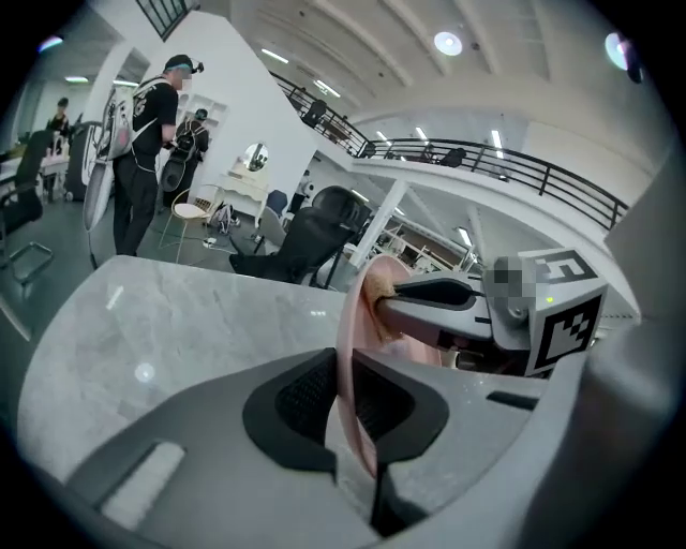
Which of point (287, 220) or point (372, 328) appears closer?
point (372, 328)

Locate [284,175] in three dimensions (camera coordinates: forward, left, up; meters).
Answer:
(2.913, 1.147, 1.952)

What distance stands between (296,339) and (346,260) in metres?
3.797

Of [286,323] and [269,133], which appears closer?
[286,323]

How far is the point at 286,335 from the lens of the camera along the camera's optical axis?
0.403m

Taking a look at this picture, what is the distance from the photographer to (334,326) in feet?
1.747

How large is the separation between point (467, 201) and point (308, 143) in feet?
10.904

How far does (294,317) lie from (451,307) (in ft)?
1.439

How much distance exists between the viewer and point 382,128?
15.273 feet

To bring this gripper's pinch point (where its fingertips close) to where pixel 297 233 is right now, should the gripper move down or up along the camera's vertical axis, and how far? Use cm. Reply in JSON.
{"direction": "up", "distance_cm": 22.6}

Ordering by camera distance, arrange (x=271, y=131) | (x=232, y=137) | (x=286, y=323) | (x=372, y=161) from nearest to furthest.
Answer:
(x=286, y=323), (x=232, y=137), (x=271, y=131), (x=372, y=161)

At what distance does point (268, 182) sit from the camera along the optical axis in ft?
9.252

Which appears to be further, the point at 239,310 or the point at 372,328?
the point at 239,310

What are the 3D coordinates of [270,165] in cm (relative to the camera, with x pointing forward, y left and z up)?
(266.7, 136.3, 204.8)

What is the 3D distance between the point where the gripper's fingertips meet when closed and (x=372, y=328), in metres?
0.048

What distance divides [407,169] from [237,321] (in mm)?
4204

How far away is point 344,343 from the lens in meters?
0.098

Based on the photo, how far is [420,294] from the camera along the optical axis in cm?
16.5

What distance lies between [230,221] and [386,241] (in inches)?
133.87

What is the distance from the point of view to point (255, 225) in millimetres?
2864

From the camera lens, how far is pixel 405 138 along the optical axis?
11.836ft

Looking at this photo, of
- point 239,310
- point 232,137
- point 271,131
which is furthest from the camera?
point 271,131

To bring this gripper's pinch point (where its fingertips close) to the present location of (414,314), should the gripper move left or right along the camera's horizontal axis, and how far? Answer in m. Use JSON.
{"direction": "right", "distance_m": 0.053}

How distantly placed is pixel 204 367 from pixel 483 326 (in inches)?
15.98

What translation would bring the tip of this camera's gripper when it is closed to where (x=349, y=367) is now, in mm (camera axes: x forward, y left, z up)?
(-18, 2, -7)

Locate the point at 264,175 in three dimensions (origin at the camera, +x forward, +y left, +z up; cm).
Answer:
(269.9, 148.9, 186.1)

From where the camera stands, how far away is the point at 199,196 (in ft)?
7.227
